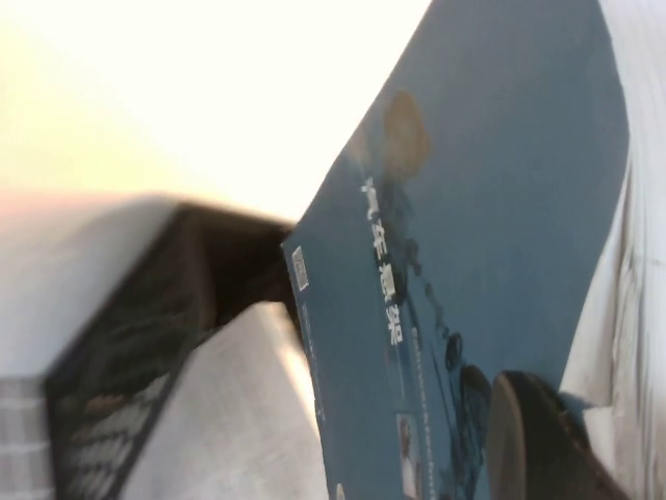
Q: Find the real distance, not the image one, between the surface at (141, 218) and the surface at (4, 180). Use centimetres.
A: 9.2 cm
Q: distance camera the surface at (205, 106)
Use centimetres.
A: 37.4 cm
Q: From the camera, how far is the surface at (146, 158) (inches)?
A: 15.4 in
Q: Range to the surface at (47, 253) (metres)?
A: 0.430 m
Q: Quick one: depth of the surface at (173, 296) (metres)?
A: 0.427 m
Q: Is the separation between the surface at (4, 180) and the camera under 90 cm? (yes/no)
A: Yes
